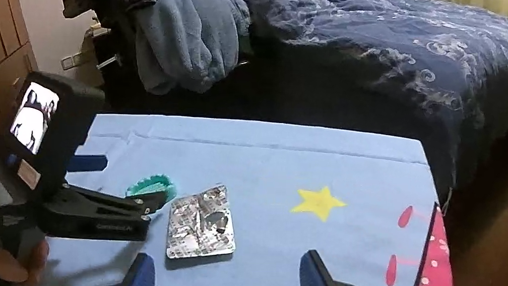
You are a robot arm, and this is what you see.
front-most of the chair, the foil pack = foil pack
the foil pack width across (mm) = 58
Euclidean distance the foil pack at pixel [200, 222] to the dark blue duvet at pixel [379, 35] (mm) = 579
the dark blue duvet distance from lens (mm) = 568
